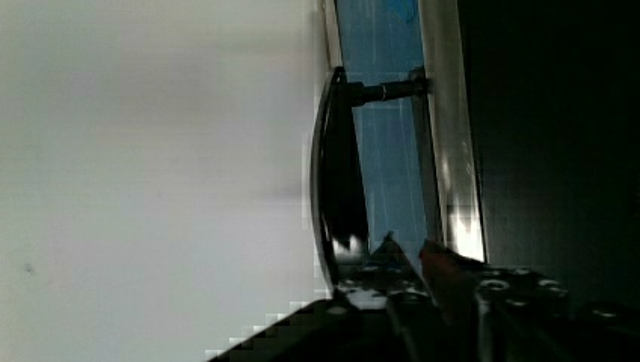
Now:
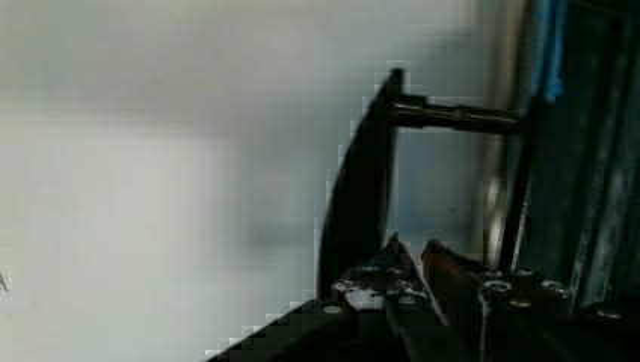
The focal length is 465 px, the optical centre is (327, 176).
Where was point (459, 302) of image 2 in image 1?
on the gripper
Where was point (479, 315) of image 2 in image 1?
on the gripper
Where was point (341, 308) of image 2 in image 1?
on the gripper
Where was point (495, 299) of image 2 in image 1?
on the gripper
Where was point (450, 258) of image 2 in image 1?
on the gripper
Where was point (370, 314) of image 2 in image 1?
on the gripper
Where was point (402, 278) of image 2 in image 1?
on the gripper
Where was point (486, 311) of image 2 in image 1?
on the gripper
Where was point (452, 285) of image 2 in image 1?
on the gripper
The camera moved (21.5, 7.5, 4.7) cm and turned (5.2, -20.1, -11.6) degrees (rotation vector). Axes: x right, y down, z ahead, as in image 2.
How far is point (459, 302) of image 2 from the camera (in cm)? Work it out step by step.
In image 1: it moves with the camera, so can't triangulate
Depth by eye ≈ 14.2 cm
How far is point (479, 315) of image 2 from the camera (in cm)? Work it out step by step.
In image 1: it moves with the camera, so can't triangulate
Depth by eye ≈ 12.6 cm
